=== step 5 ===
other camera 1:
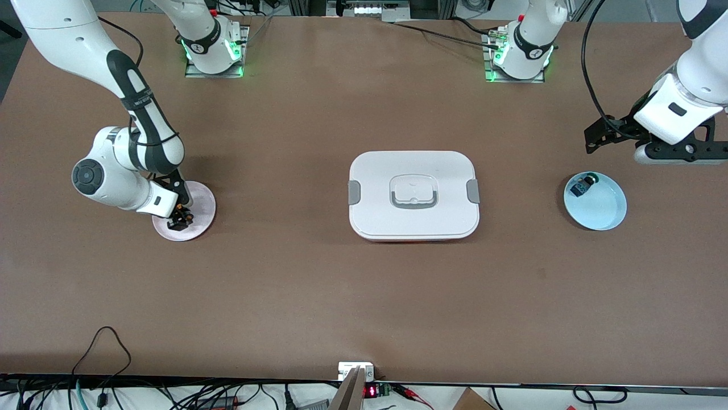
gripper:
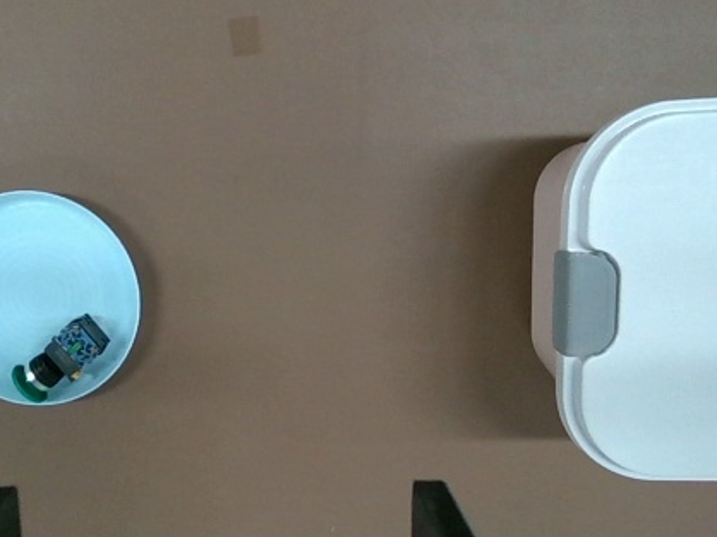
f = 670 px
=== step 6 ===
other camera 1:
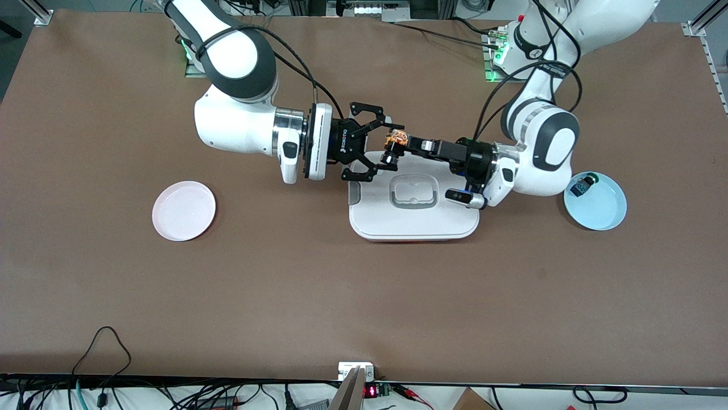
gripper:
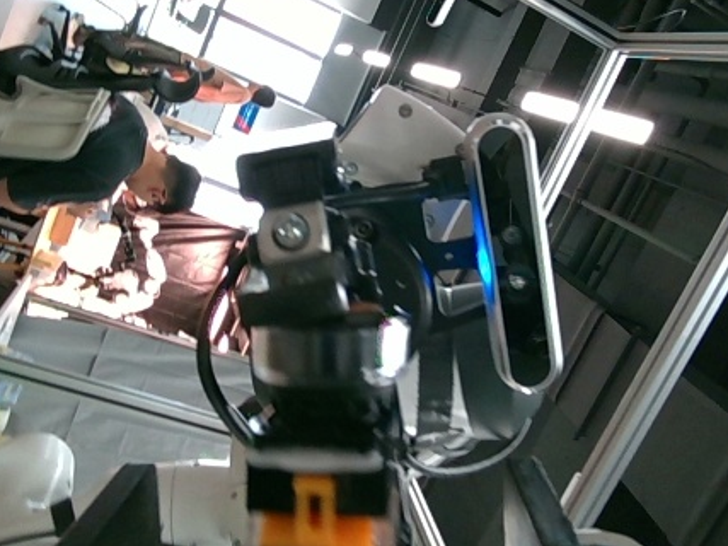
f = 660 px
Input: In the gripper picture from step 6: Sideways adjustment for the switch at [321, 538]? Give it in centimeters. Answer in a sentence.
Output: Relative to the jaws, the side-to-side position of the switch at [321, 538] is 0.9 centimetres left.
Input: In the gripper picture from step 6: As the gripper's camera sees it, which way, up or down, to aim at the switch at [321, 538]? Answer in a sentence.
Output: In my own camera frame, to point at the switch at [321, 538] I have to go down.
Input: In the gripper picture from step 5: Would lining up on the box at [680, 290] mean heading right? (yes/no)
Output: Yes.
